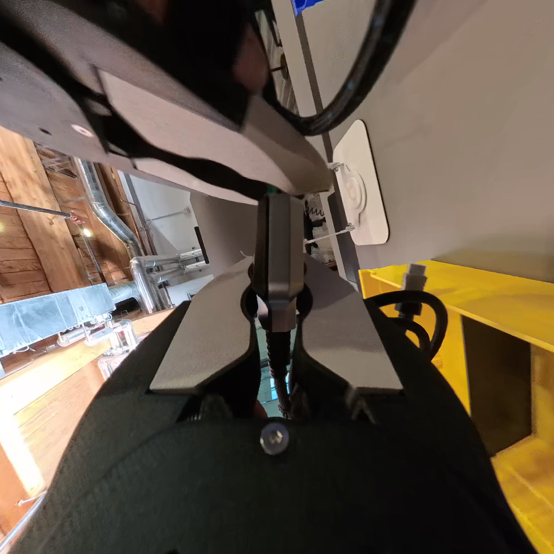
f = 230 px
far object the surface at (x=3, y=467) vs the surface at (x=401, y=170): the surface at (x=3, y=467)
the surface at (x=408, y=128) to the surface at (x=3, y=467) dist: 10 ft
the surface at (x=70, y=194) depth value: 12 ft
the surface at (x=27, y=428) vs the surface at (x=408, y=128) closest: the surface at (x=408, y=128)
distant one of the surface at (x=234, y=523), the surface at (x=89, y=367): the surface at (x=89, y=367)
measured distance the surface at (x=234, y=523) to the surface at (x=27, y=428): 11 ft
